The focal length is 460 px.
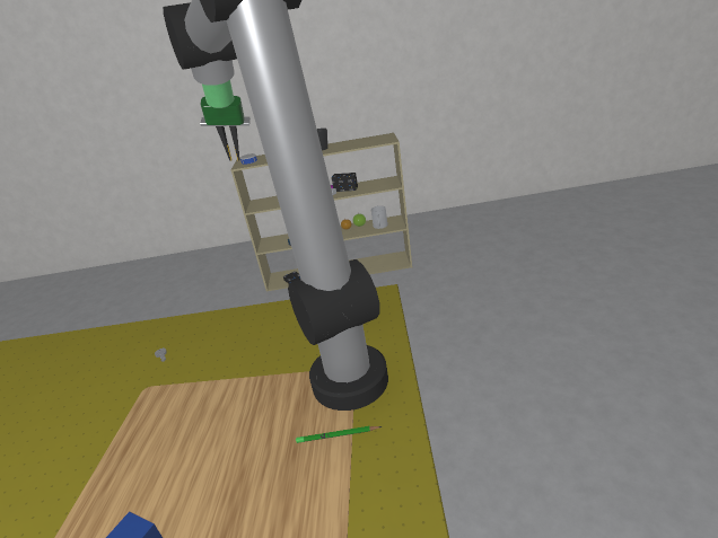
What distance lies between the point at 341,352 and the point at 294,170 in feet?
0.86

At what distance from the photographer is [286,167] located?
55.1 centimetres

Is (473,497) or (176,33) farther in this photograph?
(473,497)

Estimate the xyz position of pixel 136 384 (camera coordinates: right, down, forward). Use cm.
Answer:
(-38.8, 20.1, 80.8)

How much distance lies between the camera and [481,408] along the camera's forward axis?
1767 mm

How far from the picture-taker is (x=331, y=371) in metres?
0.68

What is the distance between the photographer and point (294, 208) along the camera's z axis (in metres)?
0.57

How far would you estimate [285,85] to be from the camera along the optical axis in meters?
0.52

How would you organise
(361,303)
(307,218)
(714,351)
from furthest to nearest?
(714,351) → (361,303) → (307,218)

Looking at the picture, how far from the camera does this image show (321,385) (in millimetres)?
685

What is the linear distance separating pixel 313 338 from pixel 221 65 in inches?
19.01

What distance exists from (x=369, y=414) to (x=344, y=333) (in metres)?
0.13

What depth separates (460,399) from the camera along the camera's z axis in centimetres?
182.1

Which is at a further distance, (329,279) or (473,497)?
(473,497)

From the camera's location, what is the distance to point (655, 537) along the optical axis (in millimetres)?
1289

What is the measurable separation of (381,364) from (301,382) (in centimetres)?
13.7

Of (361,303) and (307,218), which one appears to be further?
(361,303)

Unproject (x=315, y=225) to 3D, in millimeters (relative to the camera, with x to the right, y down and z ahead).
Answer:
(-54, -55, 578)

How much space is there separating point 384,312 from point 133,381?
18.23 inches

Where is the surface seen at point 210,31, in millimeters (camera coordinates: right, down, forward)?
(-201, -322, 627)

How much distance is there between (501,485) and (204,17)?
1.50 metres

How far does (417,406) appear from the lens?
0.67m

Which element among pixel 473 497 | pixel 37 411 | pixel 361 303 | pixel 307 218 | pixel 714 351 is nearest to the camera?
pixel 307 218
